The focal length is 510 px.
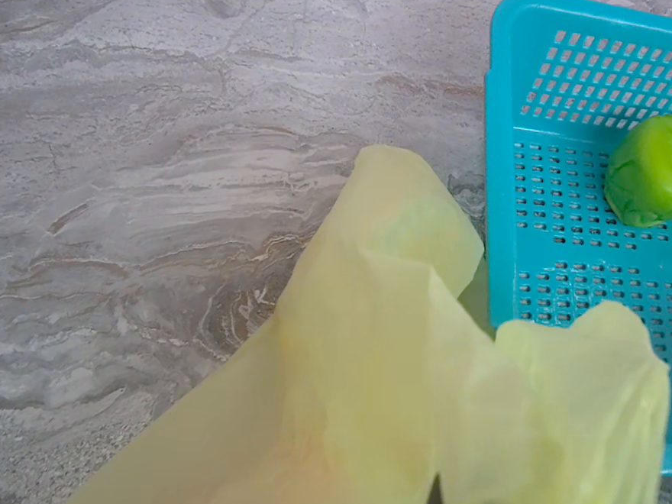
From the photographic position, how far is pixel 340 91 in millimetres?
390

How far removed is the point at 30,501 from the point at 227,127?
22.1 cm

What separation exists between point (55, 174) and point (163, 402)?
149 mm

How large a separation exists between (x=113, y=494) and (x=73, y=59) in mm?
257

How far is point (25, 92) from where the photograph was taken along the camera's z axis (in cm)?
38.3

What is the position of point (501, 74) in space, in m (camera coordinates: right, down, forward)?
(0.095, -0.096, 0.278)

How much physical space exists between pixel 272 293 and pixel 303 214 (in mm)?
53

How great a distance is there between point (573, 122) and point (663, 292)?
14.3cm

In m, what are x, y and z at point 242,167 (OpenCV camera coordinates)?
(-0.059, -0.055, 0.374)

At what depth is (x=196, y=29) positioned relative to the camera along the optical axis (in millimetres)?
400

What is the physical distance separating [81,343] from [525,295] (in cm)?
27.2

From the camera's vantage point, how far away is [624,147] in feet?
1.091

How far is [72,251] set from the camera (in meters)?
0.358

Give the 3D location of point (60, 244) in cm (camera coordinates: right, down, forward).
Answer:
(-15.6, -0.7, 35.9)

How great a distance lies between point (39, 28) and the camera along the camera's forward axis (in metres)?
0.395

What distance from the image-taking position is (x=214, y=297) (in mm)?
352

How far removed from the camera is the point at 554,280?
1.158 feet

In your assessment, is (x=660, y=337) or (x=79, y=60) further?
(x=79, y=60)

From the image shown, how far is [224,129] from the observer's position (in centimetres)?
38.0
